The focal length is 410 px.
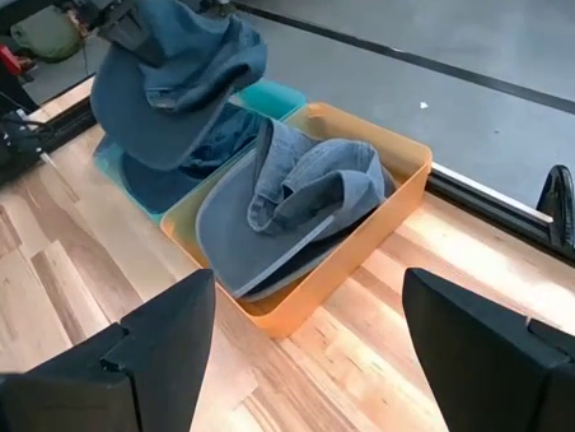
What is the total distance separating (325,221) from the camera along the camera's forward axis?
1.277 ft

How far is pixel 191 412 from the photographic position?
3.37 inches

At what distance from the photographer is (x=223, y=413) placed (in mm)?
373

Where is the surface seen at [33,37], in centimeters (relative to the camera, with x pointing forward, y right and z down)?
(304.6, -192.9, -135.3)

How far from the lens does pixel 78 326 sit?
469 millimetres

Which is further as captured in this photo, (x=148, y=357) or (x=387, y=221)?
(x=387, y=221)

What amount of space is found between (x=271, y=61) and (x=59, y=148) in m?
1.988

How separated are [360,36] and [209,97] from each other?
227.4 cm

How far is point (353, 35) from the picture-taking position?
2.500 meters

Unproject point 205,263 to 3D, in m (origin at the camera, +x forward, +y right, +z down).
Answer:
(0.449, -0.090, 0.051)

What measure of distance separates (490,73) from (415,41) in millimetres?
505

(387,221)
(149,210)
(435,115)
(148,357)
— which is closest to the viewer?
(148,357)

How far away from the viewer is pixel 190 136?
47.5cm

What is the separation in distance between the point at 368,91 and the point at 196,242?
184.5cm

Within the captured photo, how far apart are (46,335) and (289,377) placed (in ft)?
0.975

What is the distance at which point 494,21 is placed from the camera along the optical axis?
89.19 inches

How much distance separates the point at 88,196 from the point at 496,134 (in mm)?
1642

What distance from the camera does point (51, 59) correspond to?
3.190 metres

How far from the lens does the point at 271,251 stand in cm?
42.6

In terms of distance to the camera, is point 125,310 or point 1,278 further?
point 1,278

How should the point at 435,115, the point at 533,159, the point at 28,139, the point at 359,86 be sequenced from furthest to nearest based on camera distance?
the point at 359,86
the point at 435,115
the point at 533,159
the point at 28,139

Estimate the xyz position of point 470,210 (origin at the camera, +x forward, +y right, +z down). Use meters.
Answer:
(0.451, 0.198, -0.006)

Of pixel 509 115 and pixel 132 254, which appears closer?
pixel 132 254
